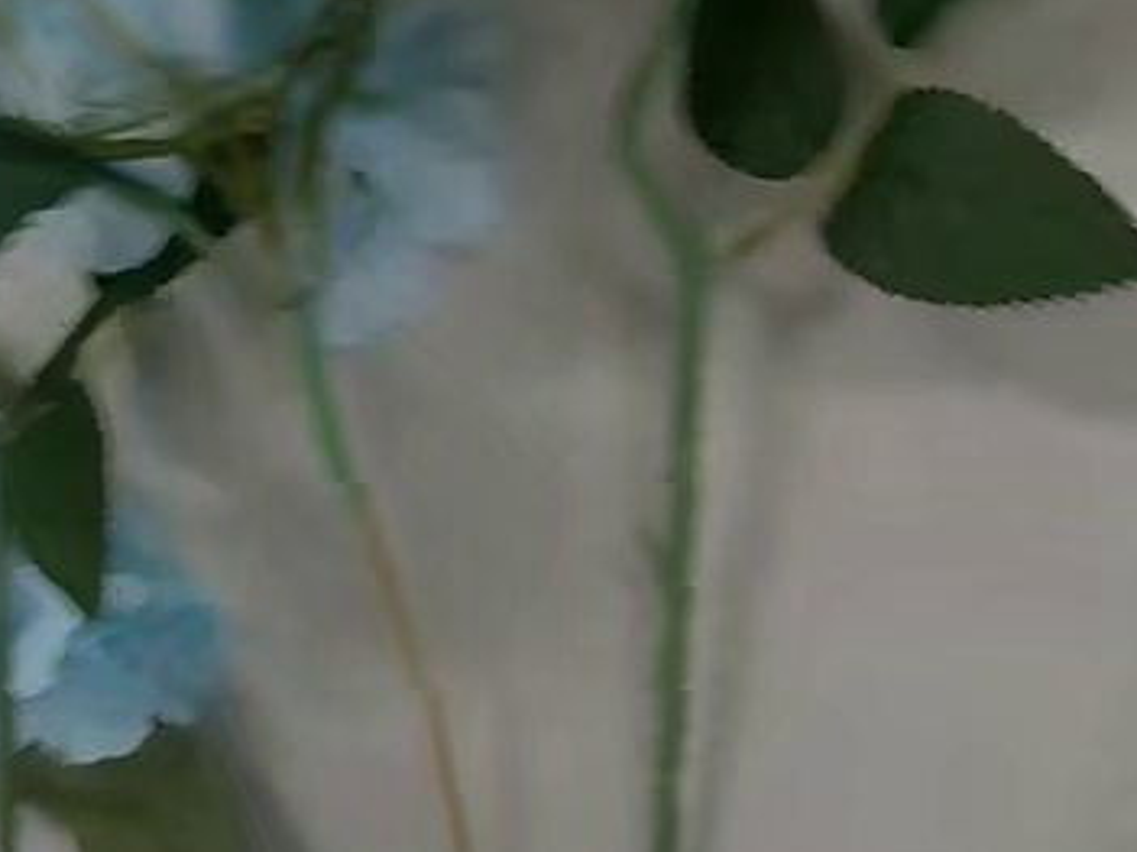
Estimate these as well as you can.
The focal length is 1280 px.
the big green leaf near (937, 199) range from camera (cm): 19.9
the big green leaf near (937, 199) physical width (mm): 25
